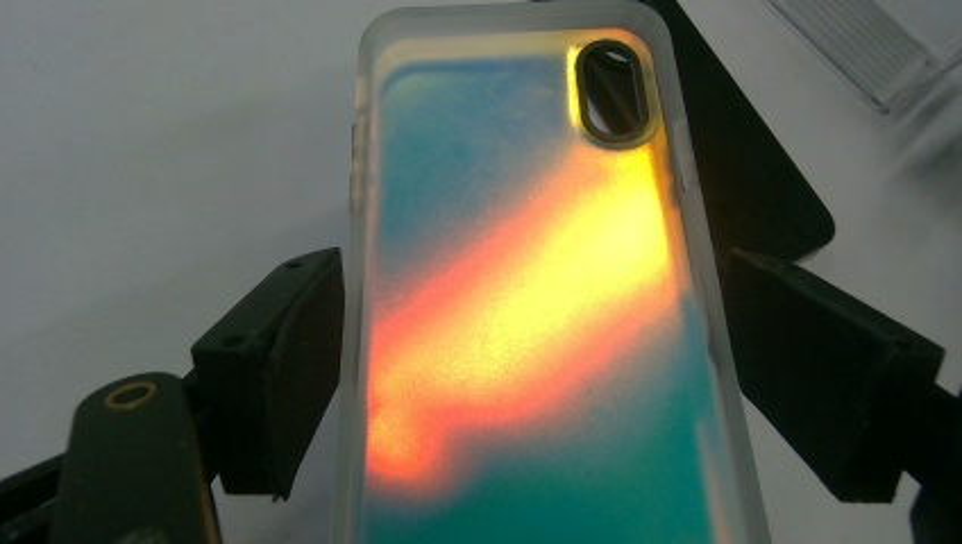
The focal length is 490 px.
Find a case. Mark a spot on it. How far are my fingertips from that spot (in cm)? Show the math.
Where the fingertips would meet: at (525, 280), depth ≈ 11.2 cm
Case: at (543, 409), depth ≈ 8.1 cm
Forward = object depth − fingertip depth = 8.1 − 11.2 = -3.1 cm
Right of the fingertips ≈ 0.0 cm
Down from the fingertips ≈ 2.1 cm
Straight-line distance = √(forward² + right² + down²) = √((-3.1)² + 0.0² + 2.1²) = 3.7 cm
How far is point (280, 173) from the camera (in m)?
0.161
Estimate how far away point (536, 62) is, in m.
0.104
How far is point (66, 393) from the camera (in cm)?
12.2
